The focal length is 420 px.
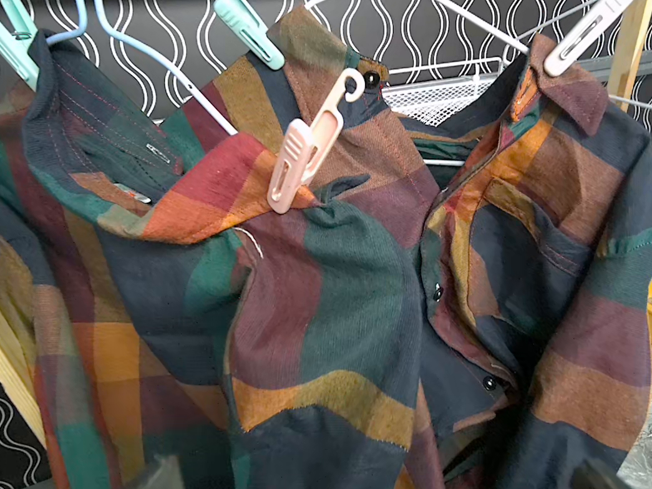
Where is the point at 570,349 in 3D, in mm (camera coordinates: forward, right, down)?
(272, 172, 69)

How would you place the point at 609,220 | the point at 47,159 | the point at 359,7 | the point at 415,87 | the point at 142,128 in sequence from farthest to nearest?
the point at 415,87 → the point at 359,7 → the point at 142,128 → the point at 47,159 → the point at 609,220

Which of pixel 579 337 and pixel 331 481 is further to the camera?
pixel 579 337

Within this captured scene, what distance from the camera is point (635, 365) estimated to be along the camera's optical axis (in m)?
0.256

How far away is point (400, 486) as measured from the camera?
1.019 feet

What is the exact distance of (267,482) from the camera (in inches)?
9.45

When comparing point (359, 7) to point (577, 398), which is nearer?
point (577, 398)

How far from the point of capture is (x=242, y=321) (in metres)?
0.219

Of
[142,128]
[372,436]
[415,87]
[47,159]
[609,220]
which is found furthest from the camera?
[415,87]

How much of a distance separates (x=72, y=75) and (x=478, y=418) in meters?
0.385

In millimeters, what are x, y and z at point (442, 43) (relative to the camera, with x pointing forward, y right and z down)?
(530, 153, -244)

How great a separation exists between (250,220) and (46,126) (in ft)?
0.465

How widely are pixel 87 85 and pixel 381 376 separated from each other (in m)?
0.255

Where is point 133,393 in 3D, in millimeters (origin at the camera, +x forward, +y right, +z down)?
(382, -161, 120)

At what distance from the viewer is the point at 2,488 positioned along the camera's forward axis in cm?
59.4

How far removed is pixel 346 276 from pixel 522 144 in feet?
0.520

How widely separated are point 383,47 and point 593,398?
422mm

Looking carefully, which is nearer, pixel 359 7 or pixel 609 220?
pixel 609 220

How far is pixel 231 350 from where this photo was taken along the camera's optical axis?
0.216 meters

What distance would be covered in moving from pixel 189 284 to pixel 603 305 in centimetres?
26.6

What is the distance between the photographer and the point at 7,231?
1.171 feet

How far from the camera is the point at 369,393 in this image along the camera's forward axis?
0.211 metres

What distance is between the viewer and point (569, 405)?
28.2 cm
